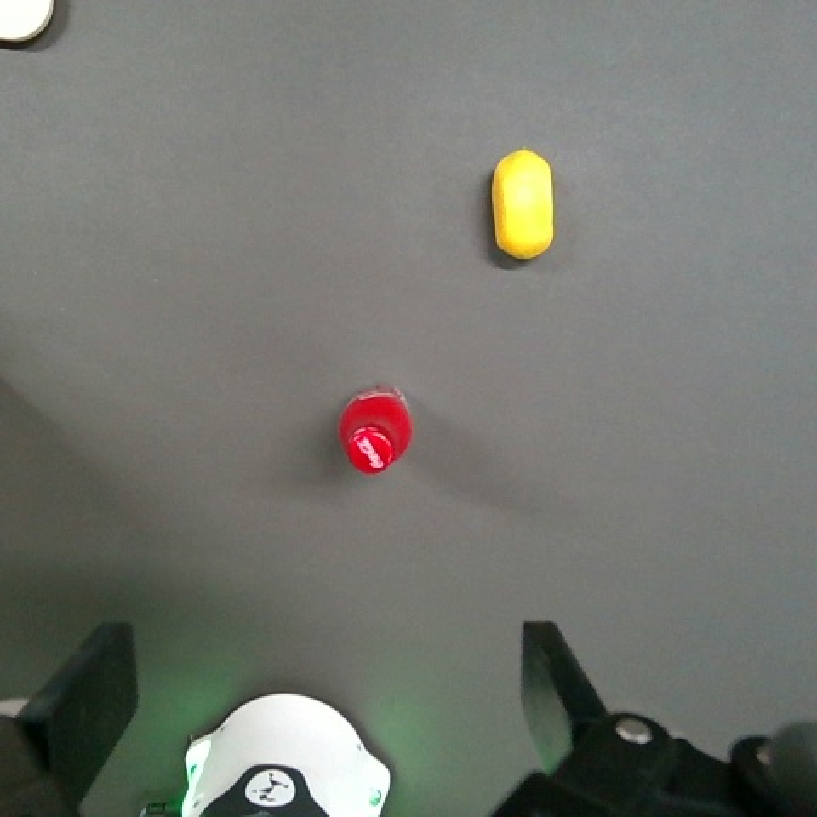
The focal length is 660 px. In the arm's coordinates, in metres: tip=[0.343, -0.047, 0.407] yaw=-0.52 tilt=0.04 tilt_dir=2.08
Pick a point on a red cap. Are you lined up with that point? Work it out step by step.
Red cap: at (371, 434)
Where the gripper would land: (361, 456)
Error right in the image ≈ 0.006 m
Error up in the image ≈ 0.013 m
Image right, in the arm's axes = (cos(yaw), sin(yaw)) = (cos(-0.52), sin(-0.52)) = (0.868, -0.497)
Image up, in the arm's axes = (-sin(yaw), cos(yaw)) = (0.497, 0.868)
Move = error right × image right + error up × image up = 0.006 × (0.868, -0.497) + 0.013 × (0.497, 0.868) = (0.012, 0.008) m
Target = tip + move = (0.343, -0.047) + (0.012, 0.008) = (0.355, -0.039) m
Length of the move = √(0.012² + 0.008²) = 0.014 m
Lined up (within 0.02 m)? 0.014 < 0.02, so yes
